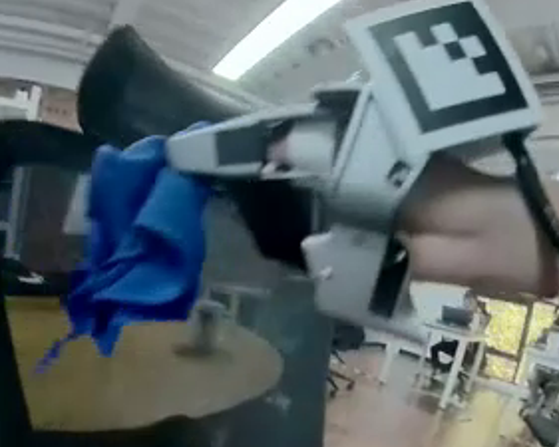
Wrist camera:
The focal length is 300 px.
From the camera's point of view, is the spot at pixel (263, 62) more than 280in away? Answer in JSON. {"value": false}
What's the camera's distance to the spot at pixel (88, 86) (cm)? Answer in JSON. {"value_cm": 21.1}
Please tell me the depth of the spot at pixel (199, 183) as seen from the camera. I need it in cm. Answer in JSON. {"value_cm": 19.0}
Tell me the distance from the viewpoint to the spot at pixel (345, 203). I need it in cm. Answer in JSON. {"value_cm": 14.1}
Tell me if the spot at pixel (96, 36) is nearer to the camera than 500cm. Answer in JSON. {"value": true}
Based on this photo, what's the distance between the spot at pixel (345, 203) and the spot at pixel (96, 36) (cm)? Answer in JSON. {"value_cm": 268.1}
